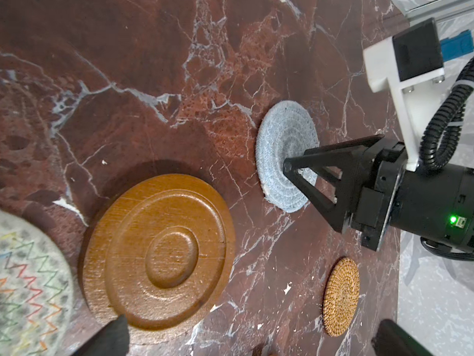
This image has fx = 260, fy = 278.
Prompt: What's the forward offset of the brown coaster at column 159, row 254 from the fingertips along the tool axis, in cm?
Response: 7.8 cm

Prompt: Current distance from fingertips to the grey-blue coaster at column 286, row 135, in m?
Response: 0.201 m

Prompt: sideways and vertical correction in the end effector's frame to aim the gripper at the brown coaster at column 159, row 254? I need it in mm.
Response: 61 mm to the left, 30 mm down

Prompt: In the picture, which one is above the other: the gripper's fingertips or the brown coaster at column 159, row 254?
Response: the brown coaster at column 159, row 254

